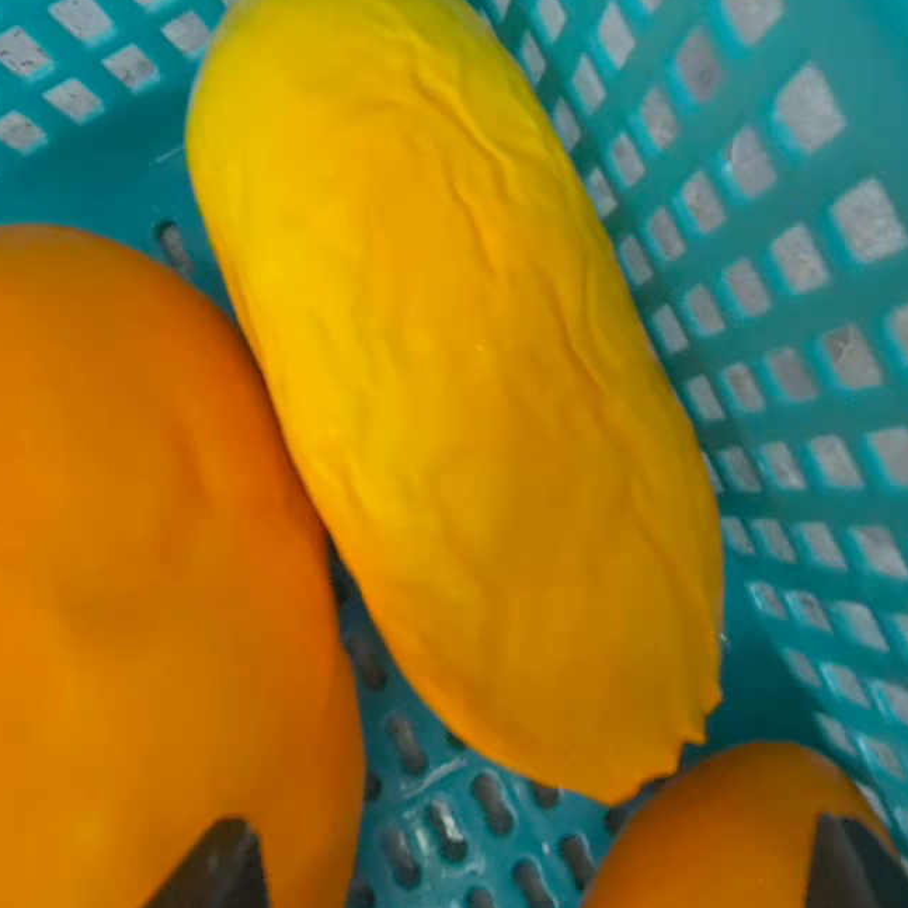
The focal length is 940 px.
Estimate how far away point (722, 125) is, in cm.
10.1
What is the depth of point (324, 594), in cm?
13.2
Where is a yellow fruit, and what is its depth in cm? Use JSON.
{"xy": [483, 418], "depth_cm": 12.1}
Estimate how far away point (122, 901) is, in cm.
10.3
